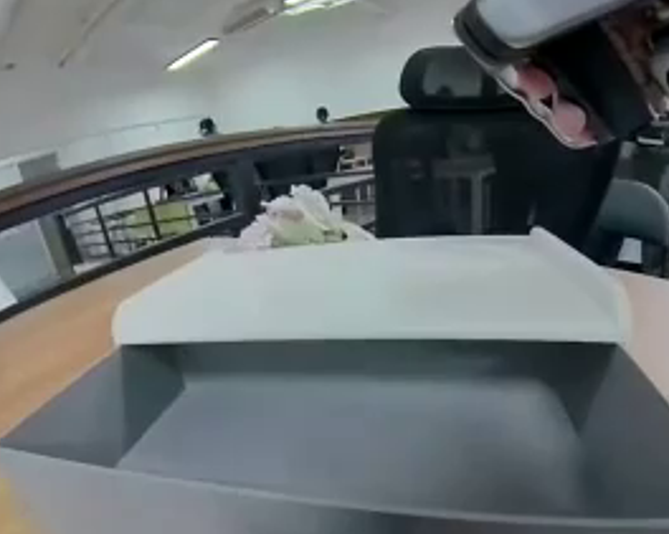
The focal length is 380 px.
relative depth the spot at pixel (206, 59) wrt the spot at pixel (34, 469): 6.390 meters
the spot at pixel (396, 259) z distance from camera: 0.230 meters
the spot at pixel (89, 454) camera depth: 0.144 meters
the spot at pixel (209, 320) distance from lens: 0.169 meters
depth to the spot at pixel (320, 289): 0.195 meters
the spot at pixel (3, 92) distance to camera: 4.567 meters
